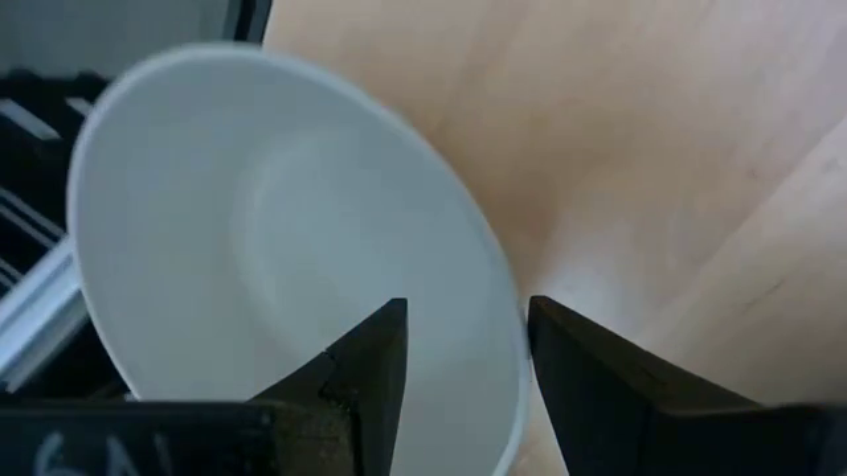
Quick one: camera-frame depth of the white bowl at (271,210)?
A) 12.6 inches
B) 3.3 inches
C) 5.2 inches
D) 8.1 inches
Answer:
D)
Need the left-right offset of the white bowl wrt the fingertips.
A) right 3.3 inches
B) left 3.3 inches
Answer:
B)
